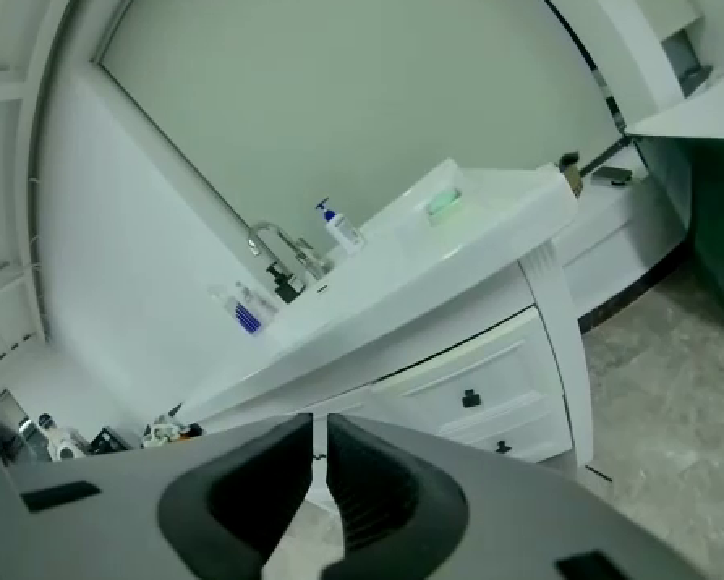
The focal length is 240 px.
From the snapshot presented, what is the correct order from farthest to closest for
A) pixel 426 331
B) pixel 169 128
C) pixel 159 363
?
pixel 159 363 > pixel 169 128 > pixel 426 331

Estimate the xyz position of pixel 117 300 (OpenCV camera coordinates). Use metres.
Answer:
(-1.524, 0.063, 1.087)

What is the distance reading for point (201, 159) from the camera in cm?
85.2

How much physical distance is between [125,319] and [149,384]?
70.4cm

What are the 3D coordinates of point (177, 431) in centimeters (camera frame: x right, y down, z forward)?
(-141.8, 113.4, 142.4)

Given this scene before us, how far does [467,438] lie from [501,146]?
905mm

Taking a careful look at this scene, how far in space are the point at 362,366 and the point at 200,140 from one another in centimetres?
111.3

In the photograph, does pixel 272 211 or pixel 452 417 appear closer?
pixel 452 417

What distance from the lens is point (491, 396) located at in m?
0.387

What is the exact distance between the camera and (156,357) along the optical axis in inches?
49.73

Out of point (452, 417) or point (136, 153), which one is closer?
point (452, 417)

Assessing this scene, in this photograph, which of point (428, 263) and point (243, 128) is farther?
point (243, 128)

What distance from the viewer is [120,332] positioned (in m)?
1.238

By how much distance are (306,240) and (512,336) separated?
849 mm

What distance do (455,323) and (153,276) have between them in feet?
4.301

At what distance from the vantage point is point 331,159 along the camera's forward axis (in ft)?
2.734

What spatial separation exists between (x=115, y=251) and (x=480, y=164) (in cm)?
175.2

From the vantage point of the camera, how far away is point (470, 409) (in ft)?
1.342

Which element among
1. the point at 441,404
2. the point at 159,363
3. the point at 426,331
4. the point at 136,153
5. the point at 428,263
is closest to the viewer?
the point at 428,263

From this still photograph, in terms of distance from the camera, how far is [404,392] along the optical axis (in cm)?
40.1

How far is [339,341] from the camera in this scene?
317 millimetres

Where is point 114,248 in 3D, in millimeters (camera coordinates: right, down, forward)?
(-1306, -231, 903)

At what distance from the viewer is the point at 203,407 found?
19.34 inches
